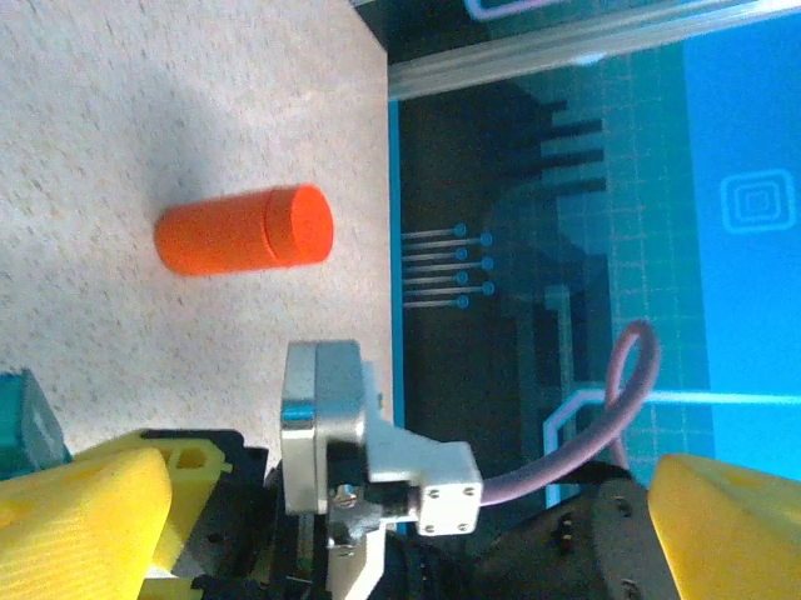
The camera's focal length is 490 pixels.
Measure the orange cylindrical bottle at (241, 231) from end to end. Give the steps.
Real size ≈ 11.8 cm
Endpoints: (155, 240), (332, 222)
Size in pixels = √((332 - 155)² + (240 - 222)²) = 178 px
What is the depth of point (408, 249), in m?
0.772
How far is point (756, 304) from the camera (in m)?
0.586
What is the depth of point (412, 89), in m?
0.776
